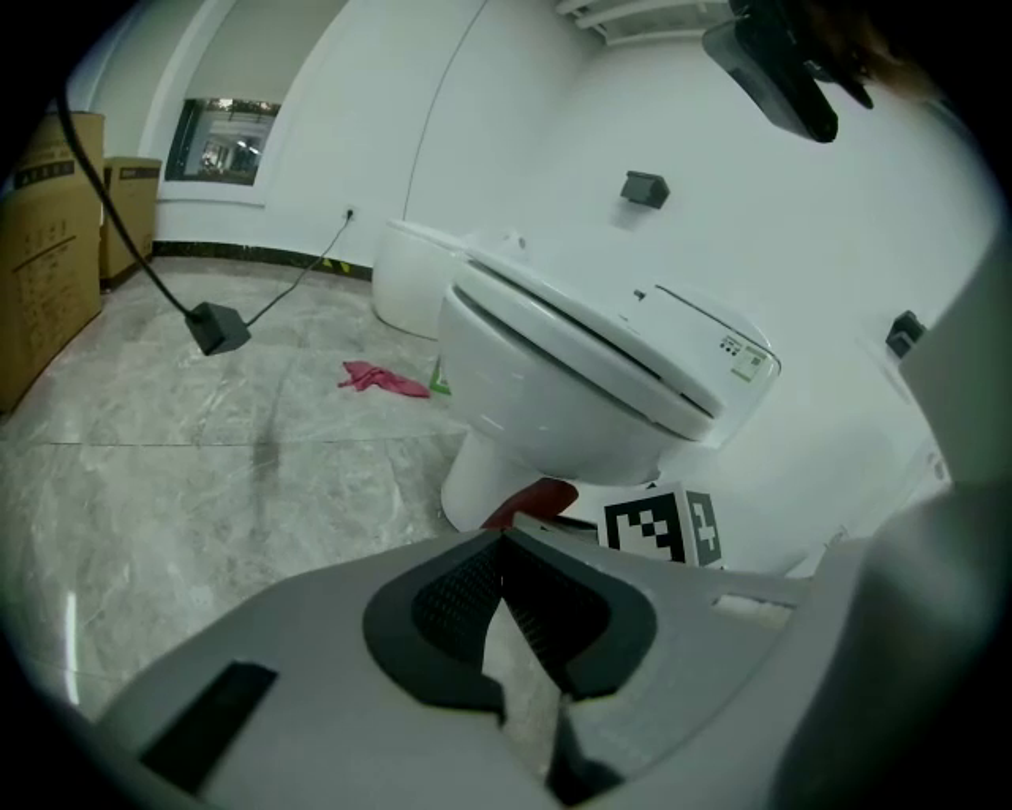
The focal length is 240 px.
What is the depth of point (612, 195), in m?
0.87
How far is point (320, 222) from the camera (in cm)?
99.5
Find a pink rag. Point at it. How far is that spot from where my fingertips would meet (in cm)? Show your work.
Where the fingertips would meet: pixel (519, 516), depth ≈ 11.0 cm
Pink rag: pixel (367, 375), depth ≈ 65.7 cm
Ahead = object depth − fingertip depth = 65.7 − 11.0 = 54.7 cm
Right of the fingertips ≈ -41.4 cm
Down from the fingertips ≈ -14.7 cm
Distance = √(ahead² + right² + down²) = √(54.7² + (-41.4)² + (-14.7)²) = 70.2 cm
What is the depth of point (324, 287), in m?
1.03
